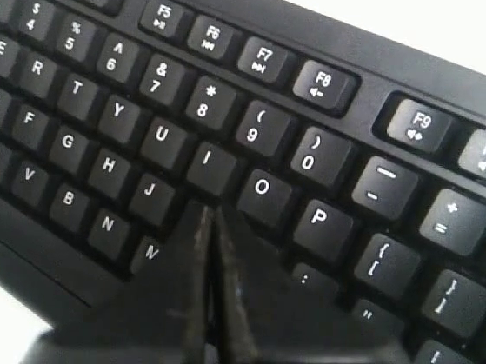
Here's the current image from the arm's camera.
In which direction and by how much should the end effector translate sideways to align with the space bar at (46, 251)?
The left/right displacement of the space bar at (46, 251) relative to the tool tip is 62 mm left.
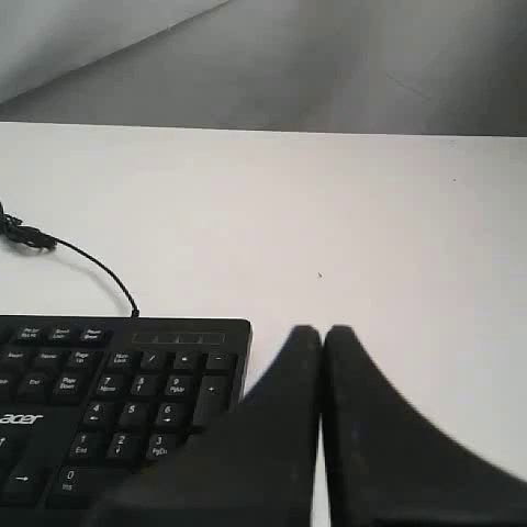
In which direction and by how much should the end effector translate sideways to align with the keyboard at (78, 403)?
The left/right displacement of the keyboard at (78, 403) relative to the tool tip is 130 mm left.
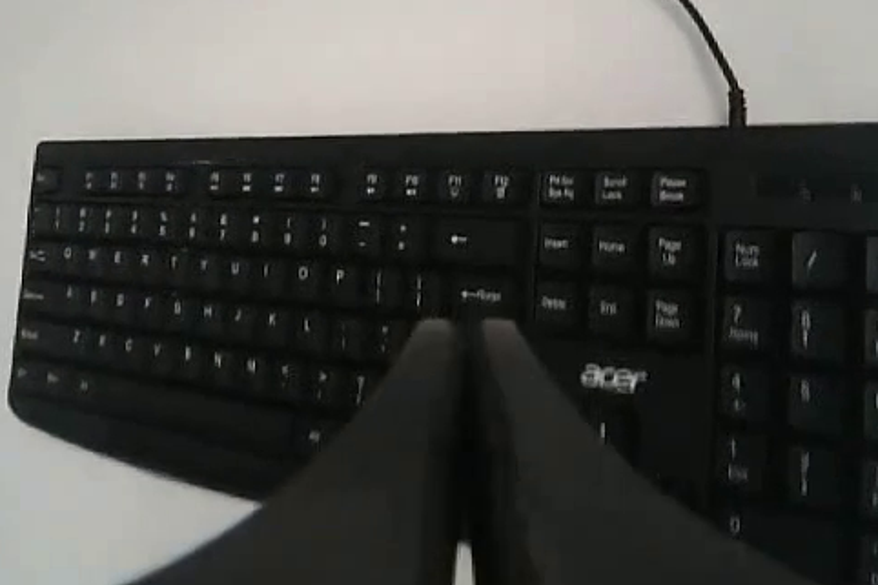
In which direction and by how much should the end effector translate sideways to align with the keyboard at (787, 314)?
The left/right displacement of the keyboard at (787, 314) relative to the tool tip is 95 mm right.
